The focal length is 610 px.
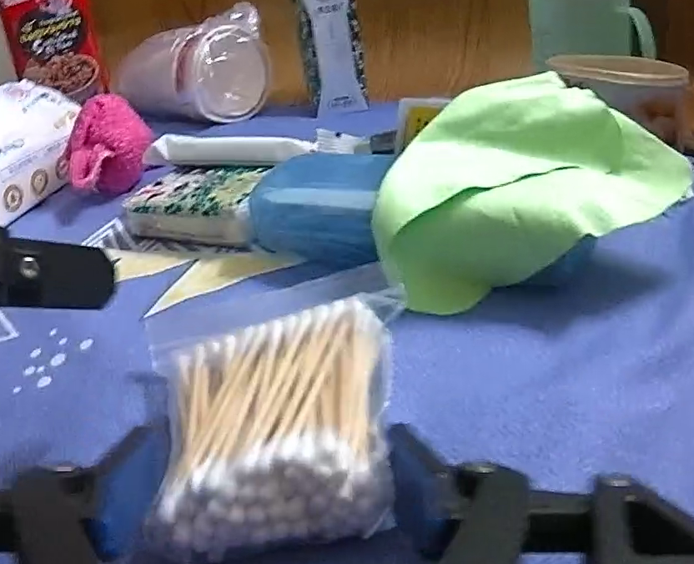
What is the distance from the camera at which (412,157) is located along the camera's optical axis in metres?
0.238

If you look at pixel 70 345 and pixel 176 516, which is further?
pixel 70 345

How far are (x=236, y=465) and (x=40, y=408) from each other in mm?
116

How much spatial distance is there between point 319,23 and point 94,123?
0.652ft

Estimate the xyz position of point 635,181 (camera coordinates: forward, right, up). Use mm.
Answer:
(219, 111, 38)

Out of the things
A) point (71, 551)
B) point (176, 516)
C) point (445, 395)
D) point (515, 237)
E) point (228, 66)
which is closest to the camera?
point (71, 551)

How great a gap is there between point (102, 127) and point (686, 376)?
0.336 meters

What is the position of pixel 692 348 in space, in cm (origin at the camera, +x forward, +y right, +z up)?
(18.1, 11.4, -2.1)

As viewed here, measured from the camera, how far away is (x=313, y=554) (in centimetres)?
13.7

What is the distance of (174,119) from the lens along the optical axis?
52.0 centimetres

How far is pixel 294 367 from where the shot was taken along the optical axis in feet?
0.453

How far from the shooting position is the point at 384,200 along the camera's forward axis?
0.721 feet

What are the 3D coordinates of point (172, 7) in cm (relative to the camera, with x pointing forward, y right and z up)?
(60.4, -17.9, 29.5)

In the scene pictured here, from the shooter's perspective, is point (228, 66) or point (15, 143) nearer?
point (15, 143)

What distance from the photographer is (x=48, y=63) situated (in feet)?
1.711

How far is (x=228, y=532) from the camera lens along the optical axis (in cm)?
11.8

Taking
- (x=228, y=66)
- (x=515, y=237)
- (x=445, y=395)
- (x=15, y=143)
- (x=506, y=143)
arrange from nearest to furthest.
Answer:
(x=445, y=395) → (x=515, y=237) → (x=506, y=143) → (x=15, y=143) → (x=228, y=66)

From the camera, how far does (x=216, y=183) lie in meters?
0.296

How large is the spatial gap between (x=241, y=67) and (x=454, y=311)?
0.362 metres

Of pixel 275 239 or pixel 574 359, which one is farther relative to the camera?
pixel 275 239

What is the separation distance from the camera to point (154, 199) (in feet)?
0.967

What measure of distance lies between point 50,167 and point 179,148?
125mm

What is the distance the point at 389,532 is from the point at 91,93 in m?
0.555
